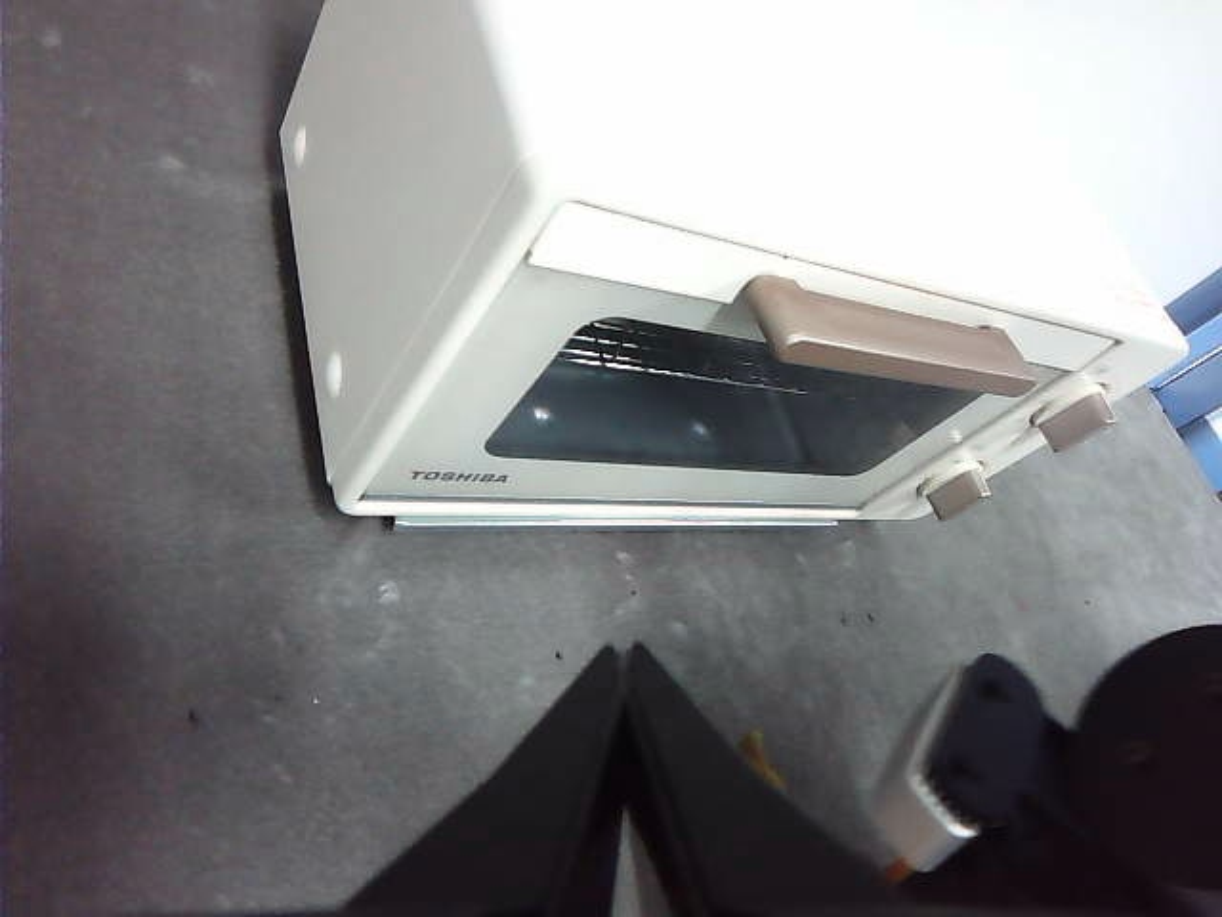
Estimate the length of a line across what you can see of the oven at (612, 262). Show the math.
True span ~ 37.4 cm
Endpoints: (296, 262), (1123, 262)
Span in pixels = 1123 - 296 = 827 px
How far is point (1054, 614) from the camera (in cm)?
62.2
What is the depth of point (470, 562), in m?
0.385
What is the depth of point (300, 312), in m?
0.408
